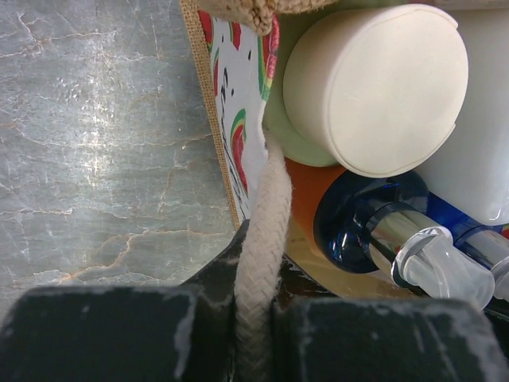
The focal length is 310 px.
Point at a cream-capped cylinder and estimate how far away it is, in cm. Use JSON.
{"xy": [375, 81], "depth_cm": 8.3}
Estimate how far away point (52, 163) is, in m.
0.218
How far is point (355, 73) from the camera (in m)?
0.080
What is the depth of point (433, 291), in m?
0.108
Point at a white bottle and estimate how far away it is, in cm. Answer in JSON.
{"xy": [467, 173], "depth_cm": 11.7}
